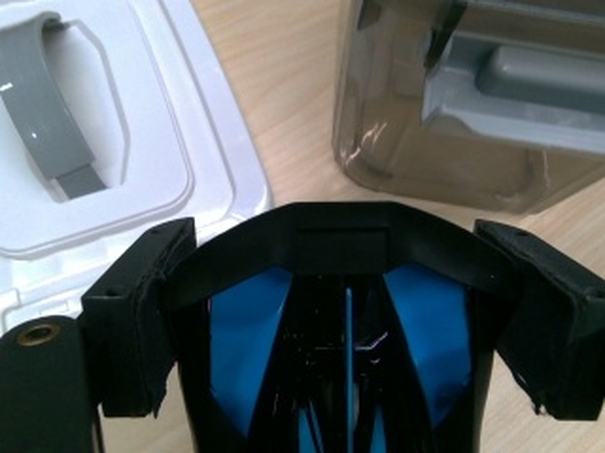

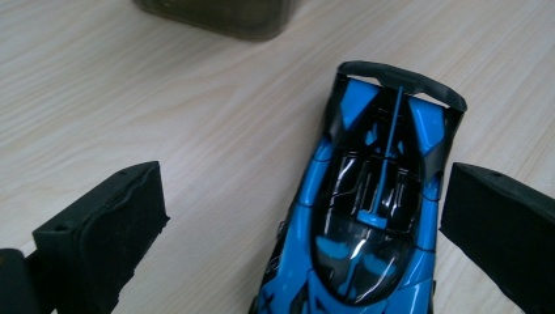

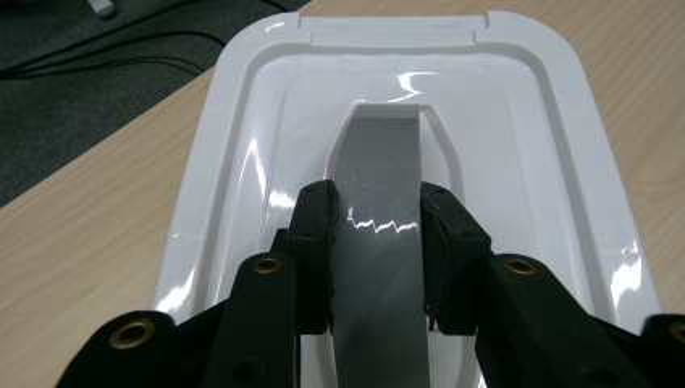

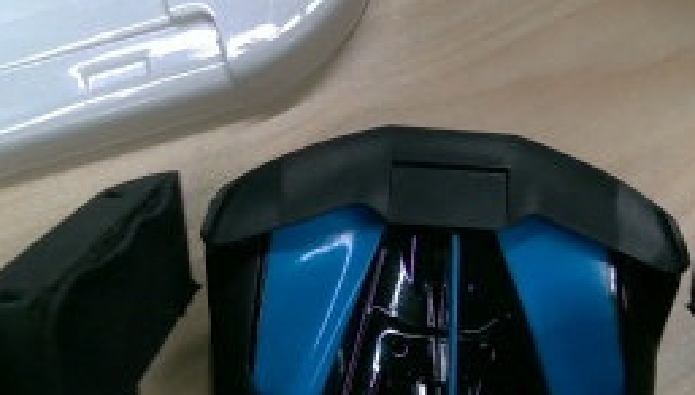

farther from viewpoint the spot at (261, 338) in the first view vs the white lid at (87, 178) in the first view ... The white lid at (87, 178) in the first view
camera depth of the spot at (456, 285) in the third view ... 7.8 centimetres
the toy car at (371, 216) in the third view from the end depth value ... 12.1 centimetres
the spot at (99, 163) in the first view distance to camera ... 21.3 centimetres
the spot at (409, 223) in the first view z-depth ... 7.3 centimetres
